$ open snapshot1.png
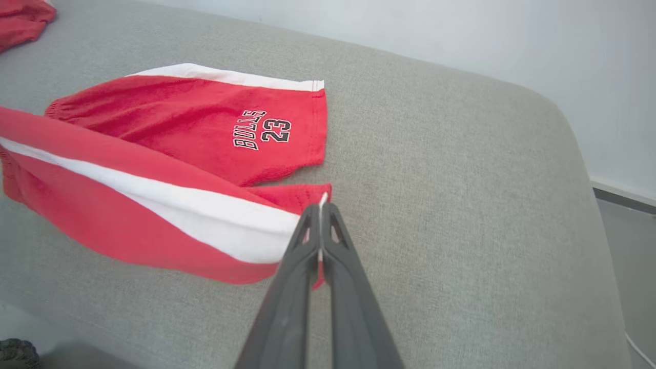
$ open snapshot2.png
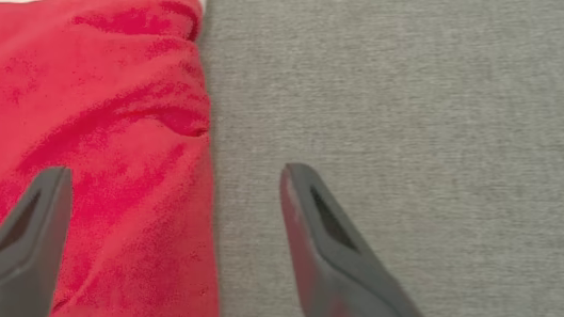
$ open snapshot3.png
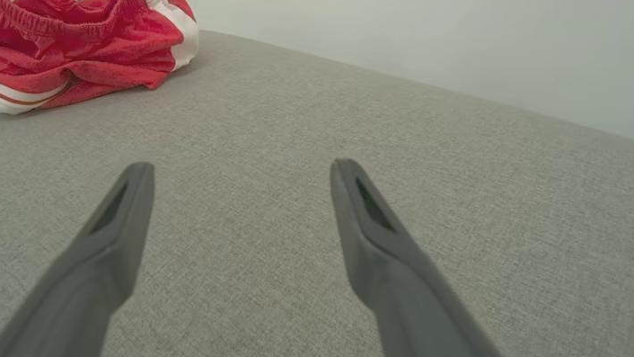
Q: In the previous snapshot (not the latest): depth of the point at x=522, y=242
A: 0.199 m
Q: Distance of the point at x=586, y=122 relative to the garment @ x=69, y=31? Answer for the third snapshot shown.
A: 0.524 m
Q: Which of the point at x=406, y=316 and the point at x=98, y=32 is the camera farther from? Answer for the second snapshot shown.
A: the point at x=98, y=32
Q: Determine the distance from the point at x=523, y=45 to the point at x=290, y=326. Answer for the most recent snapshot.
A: 0.448 m
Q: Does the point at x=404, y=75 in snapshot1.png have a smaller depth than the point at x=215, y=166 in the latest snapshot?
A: nope
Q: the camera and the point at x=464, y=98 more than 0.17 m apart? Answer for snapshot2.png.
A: yep
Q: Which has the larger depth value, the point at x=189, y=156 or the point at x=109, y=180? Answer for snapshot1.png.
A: the point at x=189, y=156
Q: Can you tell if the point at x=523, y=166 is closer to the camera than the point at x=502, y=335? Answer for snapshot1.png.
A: nope
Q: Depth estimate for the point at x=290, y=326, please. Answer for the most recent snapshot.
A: 0.191 m
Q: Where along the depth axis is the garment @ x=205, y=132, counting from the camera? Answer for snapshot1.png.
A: 0.282 m
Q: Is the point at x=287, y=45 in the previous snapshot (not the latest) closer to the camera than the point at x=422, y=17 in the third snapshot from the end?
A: yep
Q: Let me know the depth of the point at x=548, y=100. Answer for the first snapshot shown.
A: 0.419 m
